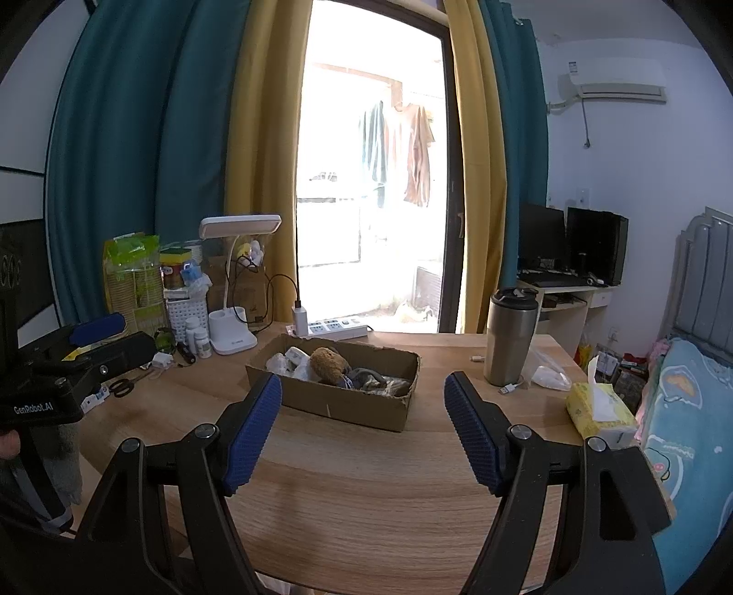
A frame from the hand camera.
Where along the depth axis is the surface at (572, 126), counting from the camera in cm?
140 cm
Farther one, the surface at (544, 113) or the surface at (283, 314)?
the surface at (544, 113)
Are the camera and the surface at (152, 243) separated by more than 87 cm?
no
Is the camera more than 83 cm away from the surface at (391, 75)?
yes
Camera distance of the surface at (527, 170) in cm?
133 cm
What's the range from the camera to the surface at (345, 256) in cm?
189 cm
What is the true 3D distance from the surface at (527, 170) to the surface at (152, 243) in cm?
179 cm
